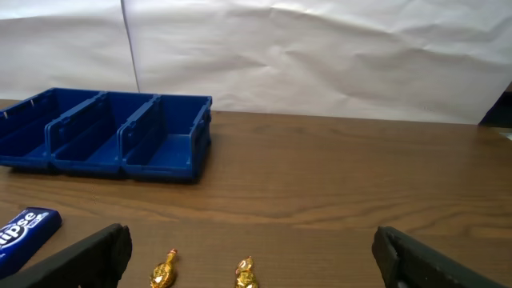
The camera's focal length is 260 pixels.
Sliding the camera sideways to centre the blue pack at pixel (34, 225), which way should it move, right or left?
left
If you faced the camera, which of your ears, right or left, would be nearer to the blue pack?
right
